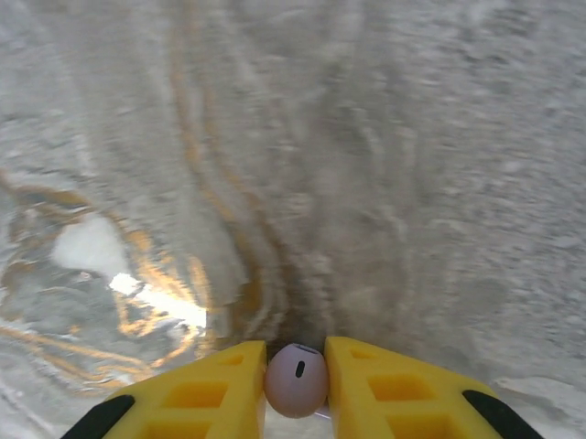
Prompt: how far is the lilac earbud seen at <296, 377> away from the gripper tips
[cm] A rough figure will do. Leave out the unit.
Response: 1

